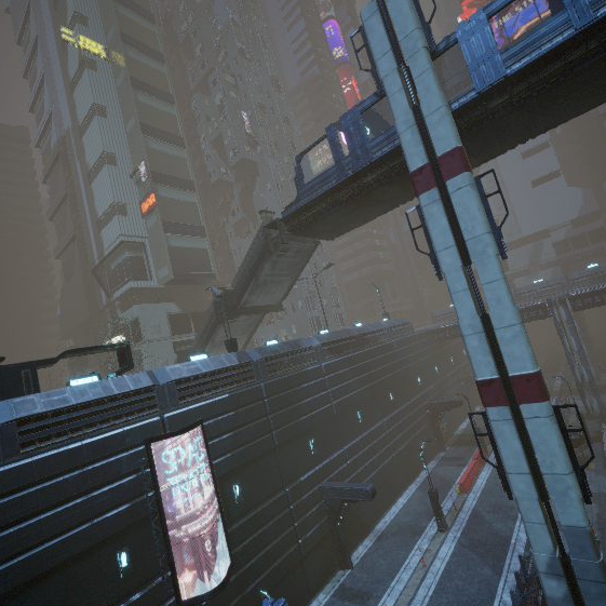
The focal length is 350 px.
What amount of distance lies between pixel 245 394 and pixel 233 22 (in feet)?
203

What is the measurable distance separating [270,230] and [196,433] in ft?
41.4

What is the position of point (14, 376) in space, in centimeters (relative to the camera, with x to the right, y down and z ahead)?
(-1178, 301, 1416)

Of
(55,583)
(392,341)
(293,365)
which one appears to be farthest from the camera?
(392,341)

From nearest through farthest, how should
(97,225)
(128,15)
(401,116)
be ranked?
(401,116), (97,225), (128,15)

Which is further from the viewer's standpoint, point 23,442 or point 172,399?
point 172,399

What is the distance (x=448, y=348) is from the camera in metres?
44.8

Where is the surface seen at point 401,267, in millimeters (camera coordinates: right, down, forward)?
(21873, -7861, 76887)

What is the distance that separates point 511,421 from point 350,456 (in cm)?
1357

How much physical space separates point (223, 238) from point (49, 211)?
24.9 m

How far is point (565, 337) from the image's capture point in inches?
1300

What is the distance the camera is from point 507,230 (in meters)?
70.4

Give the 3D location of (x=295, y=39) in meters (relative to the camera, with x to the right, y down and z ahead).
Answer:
(-1.73, -60.77, 81.13)

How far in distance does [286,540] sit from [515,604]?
10.5 meters

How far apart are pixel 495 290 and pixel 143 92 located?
150ft

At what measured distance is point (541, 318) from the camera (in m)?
34.4

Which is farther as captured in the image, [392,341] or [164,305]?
[164,305]

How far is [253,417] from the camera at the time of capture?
1888 centimetres

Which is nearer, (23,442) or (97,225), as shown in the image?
(23,442)

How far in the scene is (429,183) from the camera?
14317 millimetres

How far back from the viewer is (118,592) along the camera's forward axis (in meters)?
12.5

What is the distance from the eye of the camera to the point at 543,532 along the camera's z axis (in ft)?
40.7

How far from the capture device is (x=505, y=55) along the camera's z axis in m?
13.5
